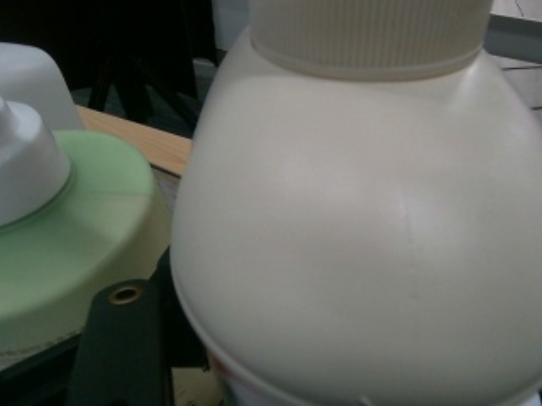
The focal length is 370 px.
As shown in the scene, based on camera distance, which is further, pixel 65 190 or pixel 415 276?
pixel 65 190

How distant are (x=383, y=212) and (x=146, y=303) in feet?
0.171

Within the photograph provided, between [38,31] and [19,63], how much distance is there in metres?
1.251

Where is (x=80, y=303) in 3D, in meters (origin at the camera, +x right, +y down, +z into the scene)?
(-0.053, 0.028, 0.106)

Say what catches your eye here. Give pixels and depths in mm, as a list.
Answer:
- cream bottle (376, 246): 56 mm

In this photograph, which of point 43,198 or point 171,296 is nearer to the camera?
point 171,296

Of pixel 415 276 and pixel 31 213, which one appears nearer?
pixel 415 276

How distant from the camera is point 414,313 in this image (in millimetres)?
54

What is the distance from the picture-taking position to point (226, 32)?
161.4 centimetres

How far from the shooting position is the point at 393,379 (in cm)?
5.4

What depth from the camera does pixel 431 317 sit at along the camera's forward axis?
0.054 m

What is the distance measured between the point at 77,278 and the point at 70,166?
1.51 inches

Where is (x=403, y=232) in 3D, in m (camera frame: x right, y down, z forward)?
(0.021, 0.005, 0.056)

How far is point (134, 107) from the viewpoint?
153.0 cm

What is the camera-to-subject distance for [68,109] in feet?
0.626

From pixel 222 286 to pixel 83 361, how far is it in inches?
1.04

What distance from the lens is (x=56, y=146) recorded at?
11.6 cm

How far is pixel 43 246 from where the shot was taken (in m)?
0.108
